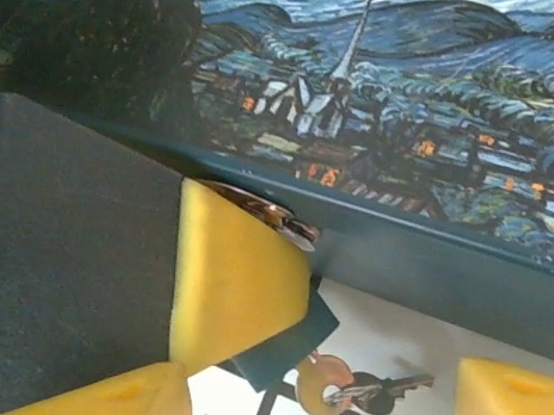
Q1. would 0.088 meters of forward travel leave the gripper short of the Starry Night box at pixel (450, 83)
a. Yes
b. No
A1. b.

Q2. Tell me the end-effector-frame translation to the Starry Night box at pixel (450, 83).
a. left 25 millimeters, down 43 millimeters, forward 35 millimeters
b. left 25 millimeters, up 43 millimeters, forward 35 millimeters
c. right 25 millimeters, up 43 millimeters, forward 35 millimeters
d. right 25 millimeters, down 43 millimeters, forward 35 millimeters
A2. c.

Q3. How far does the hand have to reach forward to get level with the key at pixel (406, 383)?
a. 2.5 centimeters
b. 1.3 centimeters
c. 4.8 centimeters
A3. c.

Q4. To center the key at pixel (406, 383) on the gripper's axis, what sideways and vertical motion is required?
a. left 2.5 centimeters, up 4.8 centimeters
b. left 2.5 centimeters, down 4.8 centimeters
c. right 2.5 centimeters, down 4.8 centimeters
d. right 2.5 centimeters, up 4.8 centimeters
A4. c.

